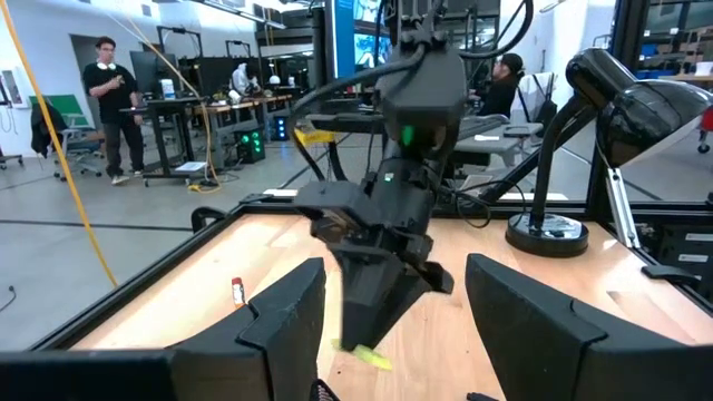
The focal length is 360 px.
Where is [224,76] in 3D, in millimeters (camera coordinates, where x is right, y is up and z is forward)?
(-1719, 1631, 4574)

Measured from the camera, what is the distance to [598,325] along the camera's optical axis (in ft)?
0.206

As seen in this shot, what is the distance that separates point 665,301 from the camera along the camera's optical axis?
0.441 meters

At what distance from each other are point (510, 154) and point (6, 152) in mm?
6388

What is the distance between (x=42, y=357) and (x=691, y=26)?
6.160 meters

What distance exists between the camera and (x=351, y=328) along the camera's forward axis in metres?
0.262

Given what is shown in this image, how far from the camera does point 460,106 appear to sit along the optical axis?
24.0 centimetres

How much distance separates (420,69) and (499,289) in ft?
0.666

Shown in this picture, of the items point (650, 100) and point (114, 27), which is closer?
point (650, 100)

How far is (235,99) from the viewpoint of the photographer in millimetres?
4627

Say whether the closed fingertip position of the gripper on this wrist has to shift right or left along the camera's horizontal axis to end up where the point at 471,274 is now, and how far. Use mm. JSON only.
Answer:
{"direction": "right", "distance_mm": 22}

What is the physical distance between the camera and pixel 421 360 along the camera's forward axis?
14.35 inches

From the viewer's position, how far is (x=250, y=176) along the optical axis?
4.399 metres

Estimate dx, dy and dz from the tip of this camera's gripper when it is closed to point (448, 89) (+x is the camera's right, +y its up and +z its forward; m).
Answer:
(0.049, 0.096, 0.131)

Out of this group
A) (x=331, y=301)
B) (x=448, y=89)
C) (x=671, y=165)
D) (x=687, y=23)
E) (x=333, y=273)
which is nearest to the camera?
(x=448, y=89)

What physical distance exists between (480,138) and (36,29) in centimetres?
616.9

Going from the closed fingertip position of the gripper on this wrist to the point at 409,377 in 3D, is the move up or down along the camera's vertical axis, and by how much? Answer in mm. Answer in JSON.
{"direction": "down", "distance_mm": 147}

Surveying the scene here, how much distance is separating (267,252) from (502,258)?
382 millimetres

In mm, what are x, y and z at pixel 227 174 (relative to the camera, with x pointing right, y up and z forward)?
(-1668, 380, 4566)

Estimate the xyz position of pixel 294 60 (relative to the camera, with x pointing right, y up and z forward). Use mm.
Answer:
(-972, 2159, 5405)

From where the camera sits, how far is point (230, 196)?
3661 millimetres

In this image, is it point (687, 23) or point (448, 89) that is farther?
point (687, 23)

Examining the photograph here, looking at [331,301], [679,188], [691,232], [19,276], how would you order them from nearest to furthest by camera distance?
[331,301] < [691,232] < [19,276] < [679,188]

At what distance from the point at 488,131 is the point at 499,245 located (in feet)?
2.672

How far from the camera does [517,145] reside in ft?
3.663

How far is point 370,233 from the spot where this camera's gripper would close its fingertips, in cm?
14.2

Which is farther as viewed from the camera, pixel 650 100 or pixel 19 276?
pixel 19 276
